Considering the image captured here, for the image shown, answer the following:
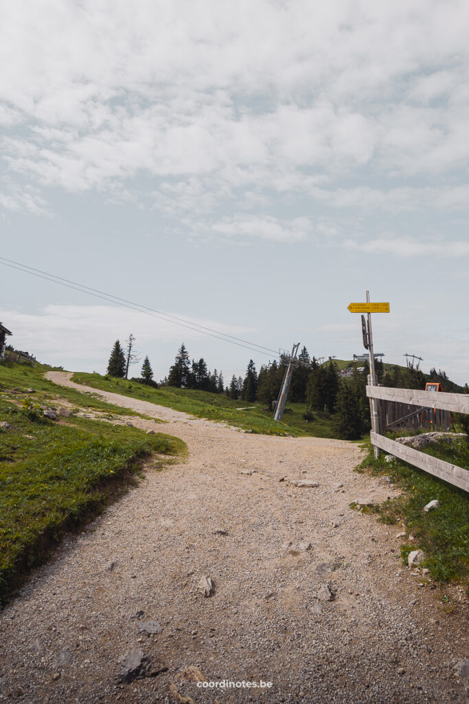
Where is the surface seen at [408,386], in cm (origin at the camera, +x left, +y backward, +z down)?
(-3691, -7969, 737)

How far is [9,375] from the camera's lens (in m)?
31.9

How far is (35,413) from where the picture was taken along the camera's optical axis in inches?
565

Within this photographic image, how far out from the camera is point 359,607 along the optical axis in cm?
506

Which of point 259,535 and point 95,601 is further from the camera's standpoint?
point 259,535

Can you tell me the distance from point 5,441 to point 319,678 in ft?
33.6

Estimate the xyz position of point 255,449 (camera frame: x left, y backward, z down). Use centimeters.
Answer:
(-81, -1483, 384)

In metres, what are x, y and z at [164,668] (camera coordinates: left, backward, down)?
(0.78, -4.16, 3.50)

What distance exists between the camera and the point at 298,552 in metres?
6.54

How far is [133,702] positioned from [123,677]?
13.1 inches

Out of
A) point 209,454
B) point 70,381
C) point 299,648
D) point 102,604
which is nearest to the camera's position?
point 299,648

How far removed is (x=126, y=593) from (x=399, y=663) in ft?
12.0

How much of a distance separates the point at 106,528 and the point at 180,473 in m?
3.52

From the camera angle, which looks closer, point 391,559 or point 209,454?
point 391,559

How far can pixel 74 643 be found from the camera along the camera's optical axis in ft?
14.9

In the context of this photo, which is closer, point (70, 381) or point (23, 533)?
point (23, 533)

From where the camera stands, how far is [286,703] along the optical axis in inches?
144

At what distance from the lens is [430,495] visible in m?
7.20

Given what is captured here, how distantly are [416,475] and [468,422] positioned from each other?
3.29 m

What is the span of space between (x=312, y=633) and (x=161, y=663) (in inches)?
71.5

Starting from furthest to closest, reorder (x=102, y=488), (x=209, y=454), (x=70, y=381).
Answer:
(x=70, y=381)
(x=209, y=454)
(x=102, y=488)

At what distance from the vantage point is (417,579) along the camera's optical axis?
17.8 feet

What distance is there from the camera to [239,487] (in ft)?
32.3
